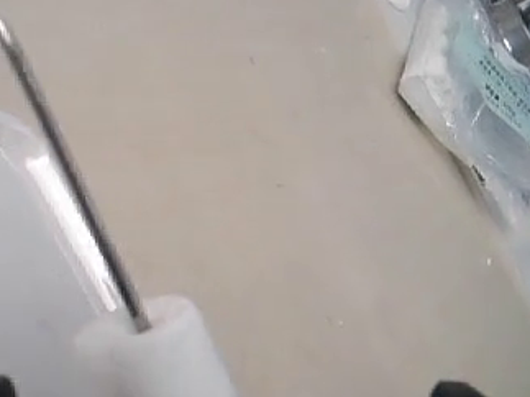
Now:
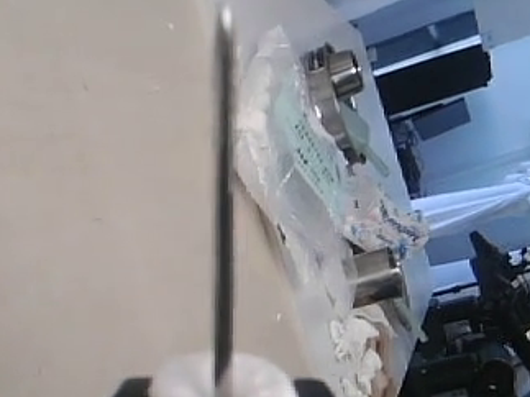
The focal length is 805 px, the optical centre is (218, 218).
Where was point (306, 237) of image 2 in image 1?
[507, 175]
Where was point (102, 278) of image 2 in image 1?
[292, 240]
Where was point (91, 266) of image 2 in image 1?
[279, 230]
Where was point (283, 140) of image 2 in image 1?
[467, 79]
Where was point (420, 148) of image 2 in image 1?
out of view
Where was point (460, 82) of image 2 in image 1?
out of view
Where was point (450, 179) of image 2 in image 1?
out of view
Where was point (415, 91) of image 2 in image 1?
out of view
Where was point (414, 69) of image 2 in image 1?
out of view
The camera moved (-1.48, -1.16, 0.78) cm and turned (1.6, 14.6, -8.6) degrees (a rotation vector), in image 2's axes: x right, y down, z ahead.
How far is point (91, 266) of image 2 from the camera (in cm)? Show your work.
Same point in image 1: (279, 230)
Lens distortion: small
Corrected for the turn = (279, 230) rotated by (-1.6, -14.6, 8.6) degrees = (69, 246)
Parallax in x = 69 - 91 = -22 px
Pixels from centre = 69 - 218 = -149 px
Depth = (focal length × move right - pixels from centre × move ahead) / parallax = (805 × (-1.48) - (-149) × 0.78) / (-22) = (-1191.4 - (-116.22)) / (-22) = -1075.18 / (-22) = 48.9 cm
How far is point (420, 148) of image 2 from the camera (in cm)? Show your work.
Same point in image 1: out of view, so can't triangulate
Estimated depth ≈ 581.7 cm
